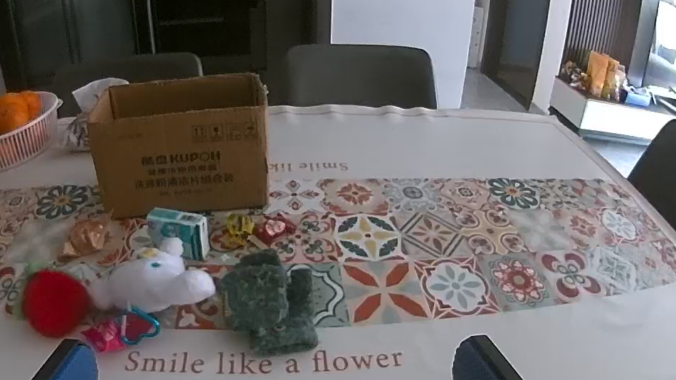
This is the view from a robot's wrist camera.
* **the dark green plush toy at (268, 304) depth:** 43.5 cm.
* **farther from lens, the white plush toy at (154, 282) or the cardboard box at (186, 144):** The cardboard box.
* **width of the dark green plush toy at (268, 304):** 8.9 cm.
